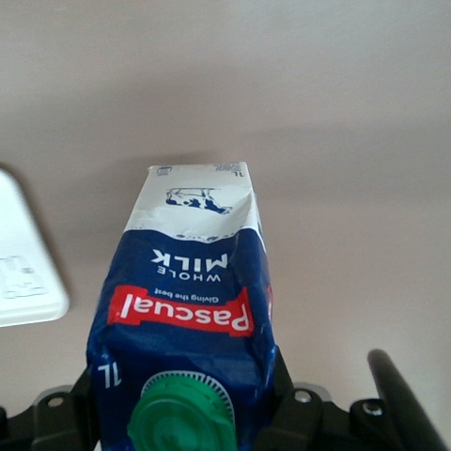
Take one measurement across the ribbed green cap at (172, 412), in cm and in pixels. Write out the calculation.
Actual size ≈ 2.9 cm
Edge pixels: (132, 412), (228, 412)
Size in pixels = 228 - 132 = 96 px
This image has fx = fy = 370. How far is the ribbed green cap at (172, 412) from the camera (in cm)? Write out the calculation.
Distance from the camera = focal length × actual size / size in pixels = 370 × 2.9 / 96 = 11.2 cm
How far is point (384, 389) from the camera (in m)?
0.14
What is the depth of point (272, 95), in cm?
35.9
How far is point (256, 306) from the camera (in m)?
0.14
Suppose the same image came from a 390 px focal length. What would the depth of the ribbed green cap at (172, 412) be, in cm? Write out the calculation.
Distance from the camera = focal length × actual size / size in pixels = 390 × 2.9 / 96 = 11.8 cm
